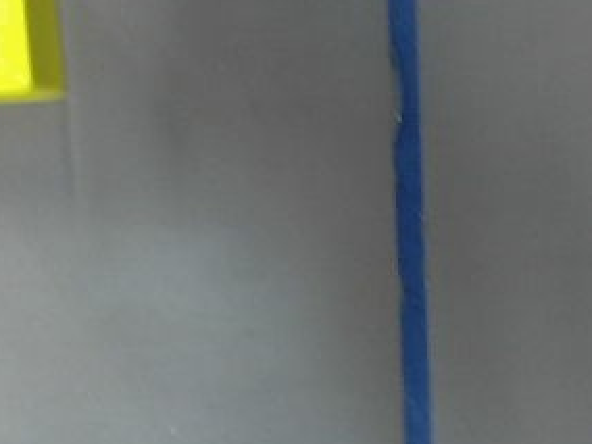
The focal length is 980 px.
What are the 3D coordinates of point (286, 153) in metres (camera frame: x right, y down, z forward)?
(-0.003, -0.025, 0.350)

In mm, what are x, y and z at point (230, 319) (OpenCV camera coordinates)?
(-24, 36, 357)

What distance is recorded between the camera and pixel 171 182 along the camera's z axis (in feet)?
1.149

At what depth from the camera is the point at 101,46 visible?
344mm

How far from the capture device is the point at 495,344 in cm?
36.0

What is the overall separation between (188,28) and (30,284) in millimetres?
108

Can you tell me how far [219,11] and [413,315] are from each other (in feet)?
0.426

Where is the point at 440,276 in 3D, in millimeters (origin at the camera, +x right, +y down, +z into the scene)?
(53, 20, 357)

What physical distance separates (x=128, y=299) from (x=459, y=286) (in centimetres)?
12.1

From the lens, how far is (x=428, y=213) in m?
0.354

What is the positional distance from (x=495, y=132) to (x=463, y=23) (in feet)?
0.132

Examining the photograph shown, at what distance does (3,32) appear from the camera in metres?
0.293

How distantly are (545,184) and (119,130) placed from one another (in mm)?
154

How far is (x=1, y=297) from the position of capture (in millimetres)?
354

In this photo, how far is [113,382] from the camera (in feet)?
1.178

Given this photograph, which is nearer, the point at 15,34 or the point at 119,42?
the point at 15,34

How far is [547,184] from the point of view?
35.3 centimetres

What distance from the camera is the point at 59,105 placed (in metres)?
0.346

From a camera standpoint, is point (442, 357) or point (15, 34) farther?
point (442, 357)

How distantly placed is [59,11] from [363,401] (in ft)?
0.584
